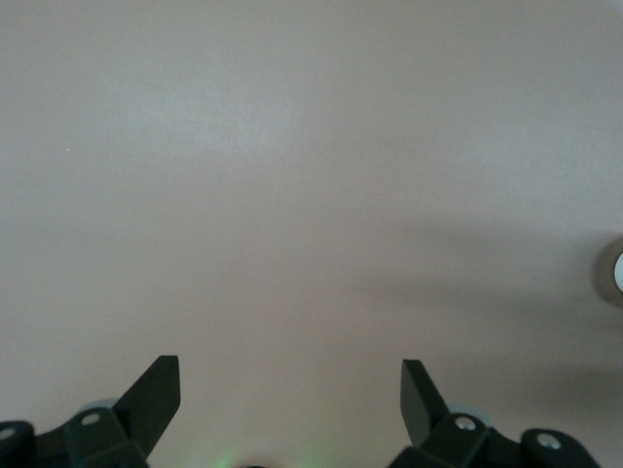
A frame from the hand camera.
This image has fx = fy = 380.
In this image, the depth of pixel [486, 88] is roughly 56.6cm.
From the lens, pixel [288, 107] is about 58.6cm away.
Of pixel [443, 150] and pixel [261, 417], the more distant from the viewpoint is pixel [261, 417].
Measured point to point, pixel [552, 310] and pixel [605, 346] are 10.9cm apart.
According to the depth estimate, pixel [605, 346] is 61.7cm from the camera.
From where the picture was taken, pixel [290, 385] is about 66.2cm away.
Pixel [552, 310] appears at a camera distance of 61.4cm.
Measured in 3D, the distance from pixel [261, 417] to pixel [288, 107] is 53.6cm.
